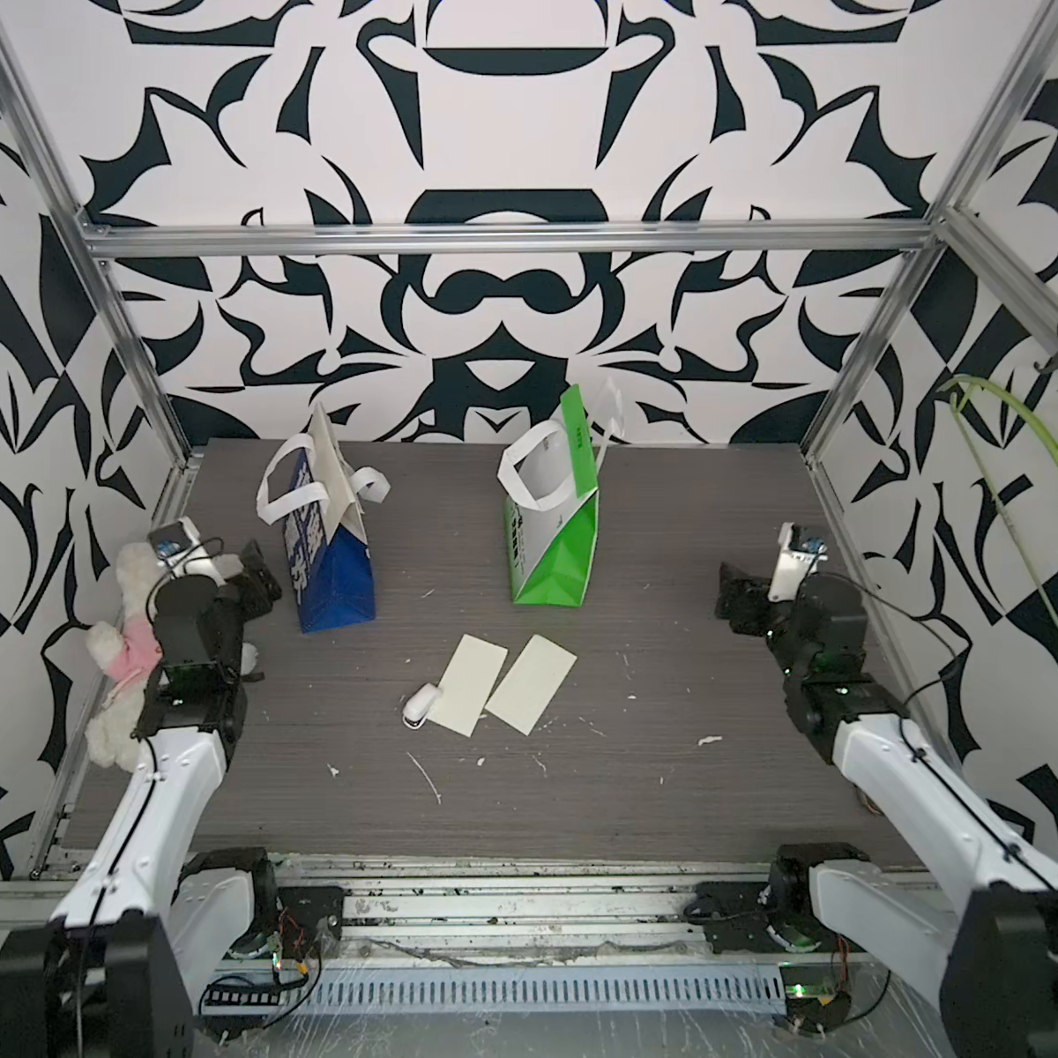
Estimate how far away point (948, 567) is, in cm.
93.6
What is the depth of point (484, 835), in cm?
81.8
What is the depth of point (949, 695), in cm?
94.1
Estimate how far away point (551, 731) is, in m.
0.900
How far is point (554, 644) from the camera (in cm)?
97.8
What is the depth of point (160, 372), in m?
1.139
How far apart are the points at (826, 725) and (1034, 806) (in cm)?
42.9
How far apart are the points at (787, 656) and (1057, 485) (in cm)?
34.5
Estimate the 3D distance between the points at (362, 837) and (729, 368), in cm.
92.9
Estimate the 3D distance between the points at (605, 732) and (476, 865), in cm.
23.4
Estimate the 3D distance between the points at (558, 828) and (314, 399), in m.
0.798
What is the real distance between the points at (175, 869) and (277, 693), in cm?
45.6
